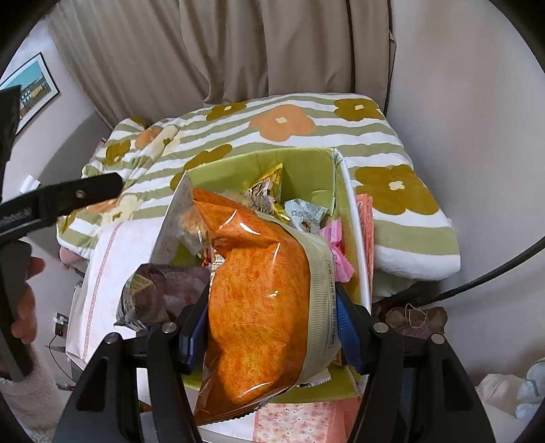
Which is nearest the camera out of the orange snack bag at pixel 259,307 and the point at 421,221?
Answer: The orange snack bag at pixel 259,307.
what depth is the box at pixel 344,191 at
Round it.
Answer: 25 cm.
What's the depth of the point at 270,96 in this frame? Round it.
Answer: 107 cm.
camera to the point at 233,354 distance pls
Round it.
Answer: 8 cm.
